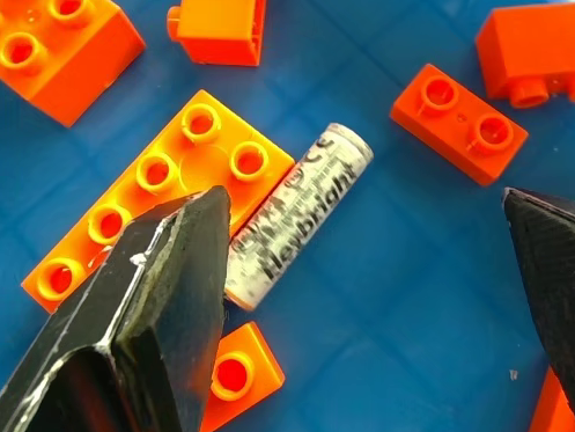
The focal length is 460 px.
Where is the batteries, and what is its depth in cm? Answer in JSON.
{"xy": [292, 209], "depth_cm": 10.5}
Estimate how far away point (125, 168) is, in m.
0.118
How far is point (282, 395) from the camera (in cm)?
10.4
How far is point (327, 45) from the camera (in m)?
0.127
